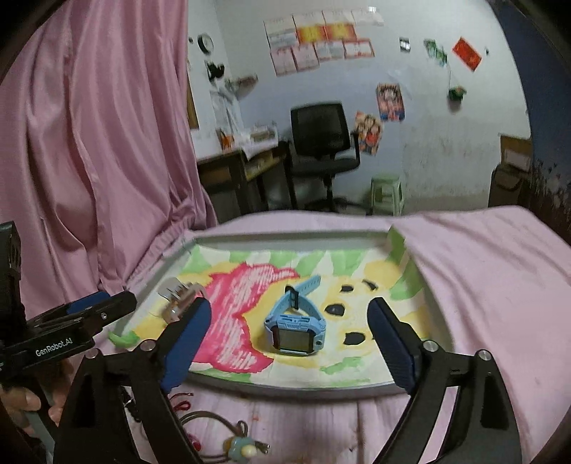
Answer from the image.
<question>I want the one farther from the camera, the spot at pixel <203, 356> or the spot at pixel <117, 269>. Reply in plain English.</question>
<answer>The spot at pixel <117, 269> is further.</answer>
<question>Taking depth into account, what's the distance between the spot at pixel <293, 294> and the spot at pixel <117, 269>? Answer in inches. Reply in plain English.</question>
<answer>Somewhere around 24.4 inches.</answer>
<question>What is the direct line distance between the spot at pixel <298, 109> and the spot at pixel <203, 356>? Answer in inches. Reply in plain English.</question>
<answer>Roughly 73.5 inches in a straight line.</answer>
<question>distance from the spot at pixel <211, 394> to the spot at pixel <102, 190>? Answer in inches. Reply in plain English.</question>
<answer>21.3 inches</answer>
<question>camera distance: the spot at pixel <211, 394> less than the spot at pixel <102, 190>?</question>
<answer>yep</answer>
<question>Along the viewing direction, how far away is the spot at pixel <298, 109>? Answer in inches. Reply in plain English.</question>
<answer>62.9 inches or so.</answer>
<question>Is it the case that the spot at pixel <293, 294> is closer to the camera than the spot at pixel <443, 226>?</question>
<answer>yep</answer>
